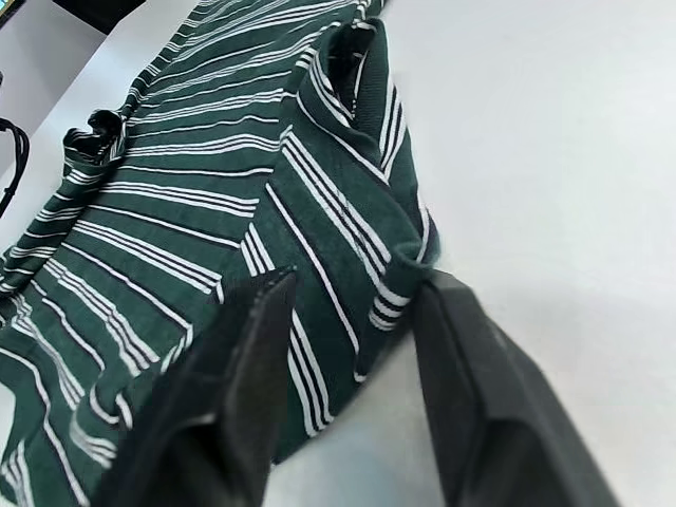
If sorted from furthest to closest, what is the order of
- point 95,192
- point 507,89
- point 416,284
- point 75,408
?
point 95,192 → point 75,408 → point 507,89 → point 416,284

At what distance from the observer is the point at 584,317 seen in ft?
0.277

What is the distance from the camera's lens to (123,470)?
0.156 feet

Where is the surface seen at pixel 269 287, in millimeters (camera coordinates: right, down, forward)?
(-17, 5, 77)

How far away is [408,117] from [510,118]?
0.129ft

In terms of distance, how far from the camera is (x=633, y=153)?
95mm

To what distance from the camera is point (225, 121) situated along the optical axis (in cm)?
23.3

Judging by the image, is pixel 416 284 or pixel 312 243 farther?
pixel 312 243

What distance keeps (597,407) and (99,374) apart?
23.1 cm

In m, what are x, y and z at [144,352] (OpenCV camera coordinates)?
(-0.107, 0.046, 0.174)

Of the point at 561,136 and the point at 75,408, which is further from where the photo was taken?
the point at 75,408

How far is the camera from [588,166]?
0.100m

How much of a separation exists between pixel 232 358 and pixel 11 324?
1.140 ft

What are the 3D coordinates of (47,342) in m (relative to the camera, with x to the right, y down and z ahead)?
(-0.216, 0.055, 0.233)

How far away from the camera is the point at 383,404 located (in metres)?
0.101

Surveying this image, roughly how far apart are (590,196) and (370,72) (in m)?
0.108

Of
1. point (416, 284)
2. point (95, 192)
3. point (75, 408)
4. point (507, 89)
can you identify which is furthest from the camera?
point (95, 192)

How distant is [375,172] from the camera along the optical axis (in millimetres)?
129

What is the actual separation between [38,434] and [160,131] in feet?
0.833

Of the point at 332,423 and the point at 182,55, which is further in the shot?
the point at 182,55

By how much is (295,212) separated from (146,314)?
118 mm

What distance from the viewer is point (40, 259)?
30.9 cm

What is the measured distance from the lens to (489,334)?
0.063 metres
